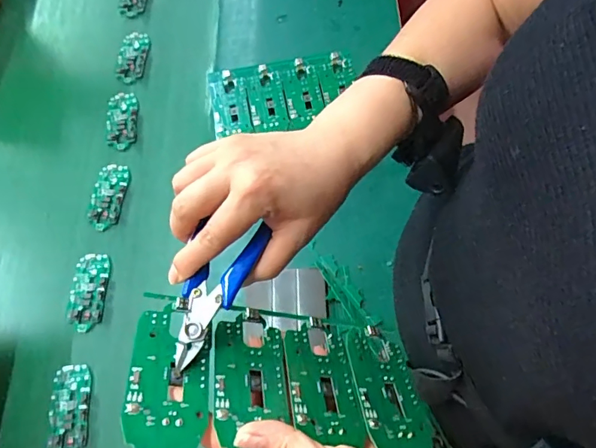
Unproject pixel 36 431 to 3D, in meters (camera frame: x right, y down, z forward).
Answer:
(-0.316, 0.251, 0.549)

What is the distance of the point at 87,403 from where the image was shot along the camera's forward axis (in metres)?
0.52

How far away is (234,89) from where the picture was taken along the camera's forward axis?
59.2cm

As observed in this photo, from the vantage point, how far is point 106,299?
22.58 inches

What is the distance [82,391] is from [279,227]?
1.268ft

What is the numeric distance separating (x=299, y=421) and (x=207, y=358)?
0.07 m

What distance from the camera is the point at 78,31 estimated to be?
0.76 metres

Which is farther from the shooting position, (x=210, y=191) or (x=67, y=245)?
(x=67, y=245)

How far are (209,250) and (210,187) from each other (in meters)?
0.04

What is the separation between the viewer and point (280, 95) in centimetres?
58.6

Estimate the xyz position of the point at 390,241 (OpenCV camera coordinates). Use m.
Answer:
(0.120, 0.023, 0.589)

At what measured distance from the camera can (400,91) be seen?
31.5 centimetres

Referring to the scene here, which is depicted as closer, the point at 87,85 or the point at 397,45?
the point at 397,45

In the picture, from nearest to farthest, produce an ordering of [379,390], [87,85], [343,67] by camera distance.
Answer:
[379,390] → [343,67] → [87,85]

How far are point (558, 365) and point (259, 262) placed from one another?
0.19 metres

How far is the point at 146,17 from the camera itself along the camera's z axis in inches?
29.44

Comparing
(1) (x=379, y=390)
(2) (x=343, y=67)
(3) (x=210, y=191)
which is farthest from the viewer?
(2) (x=343, y=67)

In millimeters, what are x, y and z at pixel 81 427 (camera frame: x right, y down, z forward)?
(-242, 228, 507)

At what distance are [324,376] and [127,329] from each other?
35.6 cm

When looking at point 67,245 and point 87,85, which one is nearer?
point 67,245

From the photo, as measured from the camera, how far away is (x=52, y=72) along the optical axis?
0.73m

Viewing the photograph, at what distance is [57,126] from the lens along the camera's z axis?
0.69m

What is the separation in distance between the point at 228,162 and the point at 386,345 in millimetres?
183
